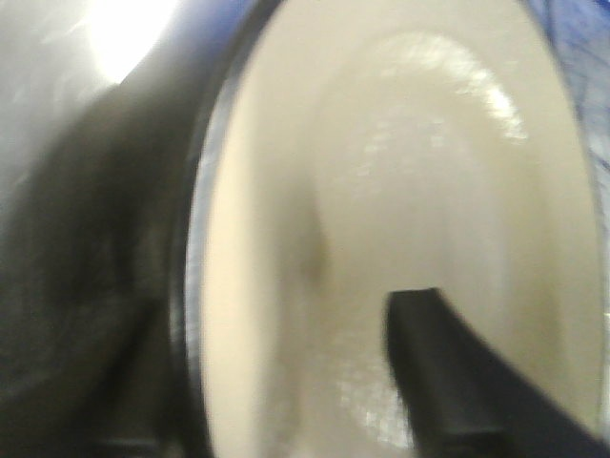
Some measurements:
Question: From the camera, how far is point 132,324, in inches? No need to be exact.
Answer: Roughly 4 inches from the viewpoint.

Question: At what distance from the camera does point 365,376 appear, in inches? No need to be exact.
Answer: 6 inches.

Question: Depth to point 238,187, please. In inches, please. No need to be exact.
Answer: Depth: 4 inches.

